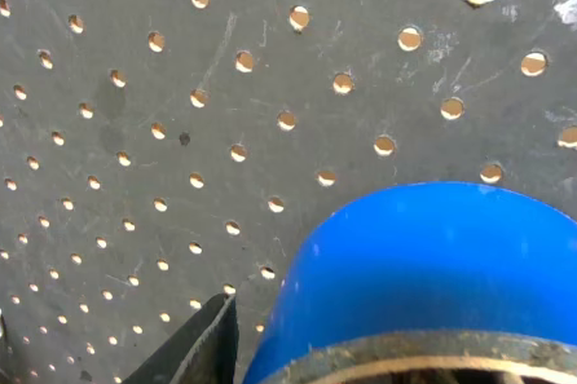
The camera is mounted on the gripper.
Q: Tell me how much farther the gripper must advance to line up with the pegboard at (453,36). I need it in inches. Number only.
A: 1.3
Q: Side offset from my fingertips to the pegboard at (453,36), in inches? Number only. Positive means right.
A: +1.3
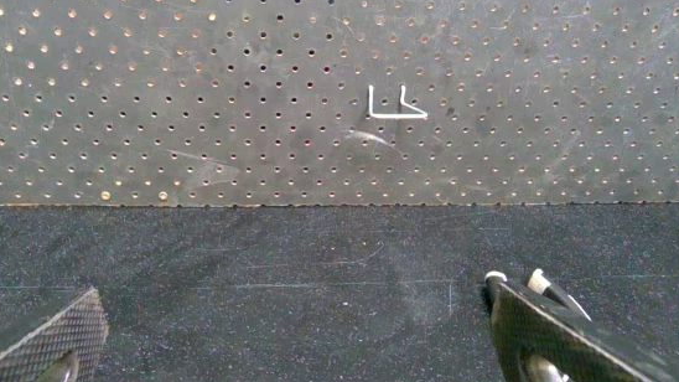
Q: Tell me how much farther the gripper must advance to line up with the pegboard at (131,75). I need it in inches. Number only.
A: 9.6
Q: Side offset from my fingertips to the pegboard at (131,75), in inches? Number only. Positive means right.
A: -5.6
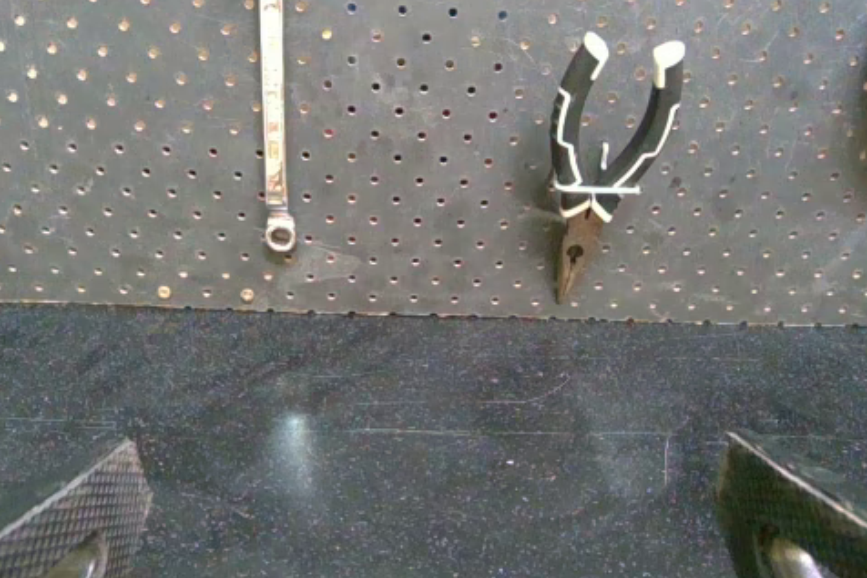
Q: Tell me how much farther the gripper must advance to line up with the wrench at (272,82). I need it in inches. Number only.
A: 9.8
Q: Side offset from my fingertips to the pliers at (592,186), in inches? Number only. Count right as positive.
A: +3.1
